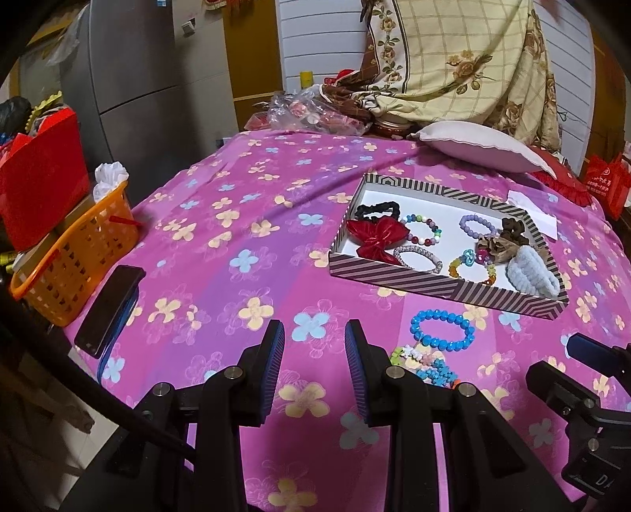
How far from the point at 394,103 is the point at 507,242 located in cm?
75.6

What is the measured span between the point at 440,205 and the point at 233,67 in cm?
138.3

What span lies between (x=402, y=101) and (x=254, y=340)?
0.966 meters

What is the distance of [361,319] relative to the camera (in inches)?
9.69

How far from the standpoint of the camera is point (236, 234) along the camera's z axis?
13.79 inches

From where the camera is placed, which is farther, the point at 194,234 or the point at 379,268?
the point at 194,234

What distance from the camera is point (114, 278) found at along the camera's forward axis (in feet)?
0.960

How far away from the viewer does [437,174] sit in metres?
0.493

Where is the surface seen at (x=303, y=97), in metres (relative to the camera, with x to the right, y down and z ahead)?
(-0.053, -0.717, 0.859)

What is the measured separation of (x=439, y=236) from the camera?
32.0cm

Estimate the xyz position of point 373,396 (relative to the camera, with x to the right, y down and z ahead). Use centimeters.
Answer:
(1.9, 4.3, 6.9)

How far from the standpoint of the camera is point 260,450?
0.505ft

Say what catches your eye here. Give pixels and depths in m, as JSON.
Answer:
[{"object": "dark phone", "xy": [111, 309], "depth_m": 0.248}]

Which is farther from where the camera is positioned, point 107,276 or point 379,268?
point 107,276

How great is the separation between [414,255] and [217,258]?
0.269 meters

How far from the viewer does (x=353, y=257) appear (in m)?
0.257

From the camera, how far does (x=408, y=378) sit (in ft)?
0.236

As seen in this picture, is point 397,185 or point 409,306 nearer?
point 409,306
